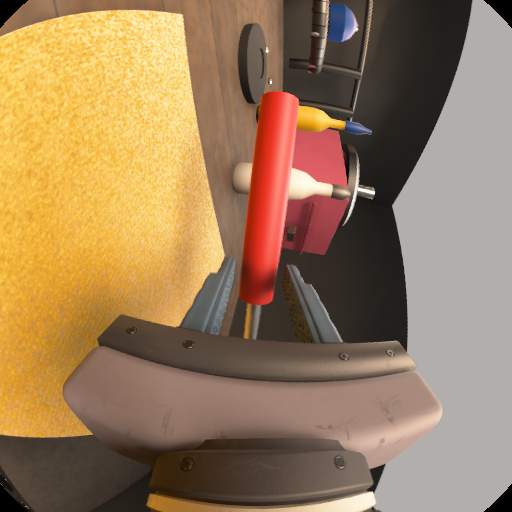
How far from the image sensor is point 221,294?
0.129 m

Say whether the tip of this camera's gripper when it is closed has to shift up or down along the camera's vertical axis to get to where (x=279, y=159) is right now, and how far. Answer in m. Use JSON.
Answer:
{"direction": "up", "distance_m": 0.100}

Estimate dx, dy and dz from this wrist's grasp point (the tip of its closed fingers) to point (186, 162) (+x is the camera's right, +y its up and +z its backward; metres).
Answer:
(-0.098, 0.144, -0.043)

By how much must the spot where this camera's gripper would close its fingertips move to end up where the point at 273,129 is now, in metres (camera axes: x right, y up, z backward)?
(0.012, 0.127, 0.050)

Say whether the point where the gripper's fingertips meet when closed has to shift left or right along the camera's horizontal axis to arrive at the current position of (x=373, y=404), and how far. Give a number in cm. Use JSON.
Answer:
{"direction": "right", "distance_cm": 3.3}

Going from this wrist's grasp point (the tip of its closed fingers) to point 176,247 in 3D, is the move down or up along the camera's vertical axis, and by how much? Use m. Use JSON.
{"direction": "up", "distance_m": 0.028}

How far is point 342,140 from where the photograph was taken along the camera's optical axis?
6.638 ft

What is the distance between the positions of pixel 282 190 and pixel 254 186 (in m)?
0.025

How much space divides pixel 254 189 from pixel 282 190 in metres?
0.025

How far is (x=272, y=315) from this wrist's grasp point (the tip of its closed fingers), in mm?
1856

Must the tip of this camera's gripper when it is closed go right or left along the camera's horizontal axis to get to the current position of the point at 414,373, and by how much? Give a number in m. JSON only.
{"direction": "right", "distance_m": 0.059}

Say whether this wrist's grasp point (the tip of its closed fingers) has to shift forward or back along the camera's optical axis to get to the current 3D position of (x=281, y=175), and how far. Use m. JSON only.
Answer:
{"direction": "back", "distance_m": 0.036}

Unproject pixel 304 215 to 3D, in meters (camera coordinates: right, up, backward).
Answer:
(0.255, 0.213, -1.052)

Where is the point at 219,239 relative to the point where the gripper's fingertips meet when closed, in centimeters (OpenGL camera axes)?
(-8.5, 5.3, -24.7)

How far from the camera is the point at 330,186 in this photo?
46.8 cm

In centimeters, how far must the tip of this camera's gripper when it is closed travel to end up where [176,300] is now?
16.2

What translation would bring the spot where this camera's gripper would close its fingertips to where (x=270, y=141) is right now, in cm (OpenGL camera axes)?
(0.9, 11.6, 4.6)

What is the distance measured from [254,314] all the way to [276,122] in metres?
0.196

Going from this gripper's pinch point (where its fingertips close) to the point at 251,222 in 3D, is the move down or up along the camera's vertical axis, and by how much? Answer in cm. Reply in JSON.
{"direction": "up", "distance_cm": 4.7}

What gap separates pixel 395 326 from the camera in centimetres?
180.2
